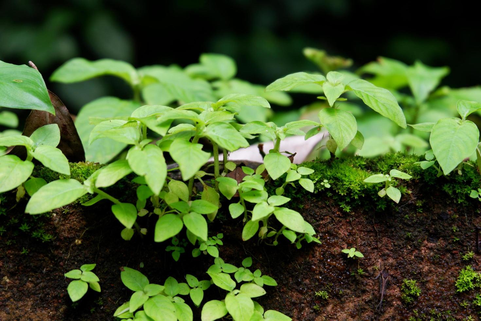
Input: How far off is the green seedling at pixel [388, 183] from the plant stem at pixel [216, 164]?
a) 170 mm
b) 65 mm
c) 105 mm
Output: b) 65 mm
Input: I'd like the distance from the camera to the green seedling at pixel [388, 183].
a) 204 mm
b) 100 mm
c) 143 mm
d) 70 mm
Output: a) 204 mm
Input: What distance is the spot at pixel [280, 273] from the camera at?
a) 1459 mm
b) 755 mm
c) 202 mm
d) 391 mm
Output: c) 202 mm
